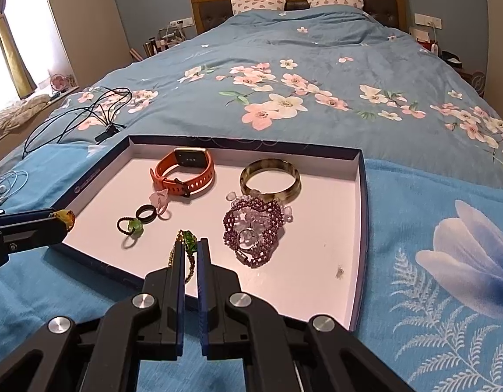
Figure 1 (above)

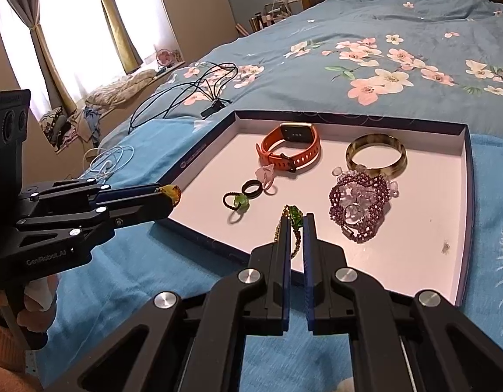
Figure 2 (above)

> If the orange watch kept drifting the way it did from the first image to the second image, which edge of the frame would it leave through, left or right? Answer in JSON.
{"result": "right"}
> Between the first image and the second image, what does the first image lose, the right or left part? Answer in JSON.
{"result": "left"}
